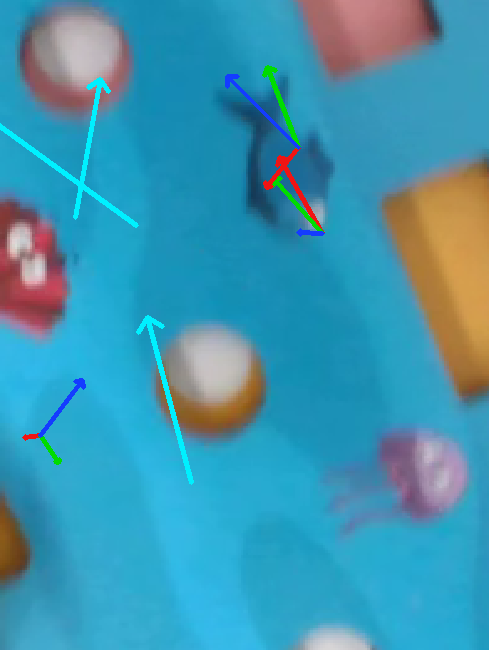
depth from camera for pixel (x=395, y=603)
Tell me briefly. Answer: Looks like 6.6 inches.
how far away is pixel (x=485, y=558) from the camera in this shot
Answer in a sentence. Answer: Its depth is about 6.7 inches.
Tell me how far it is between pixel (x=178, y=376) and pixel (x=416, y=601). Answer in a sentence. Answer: I'd say 1.5 inches.
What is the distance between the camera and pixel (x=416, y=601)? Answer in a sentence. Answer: It's roughly 6.6 inches from the lens.
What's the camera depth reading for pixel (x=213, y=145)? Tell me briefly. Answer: 6.4 inches or so.
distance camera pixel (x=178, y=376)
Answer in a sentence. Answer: The depth is 6.6 inches.
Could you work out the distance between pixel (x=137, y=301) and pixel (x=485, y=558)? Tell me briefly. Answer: Around 2.0 inches, point to point.
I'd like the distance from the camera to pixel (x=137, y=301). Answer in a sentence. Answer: The camera is 6.5 inches from pixel (x=137, y=301).
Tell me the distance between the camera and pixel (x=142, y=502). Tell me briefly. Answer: About 6.5 inches from the camera.
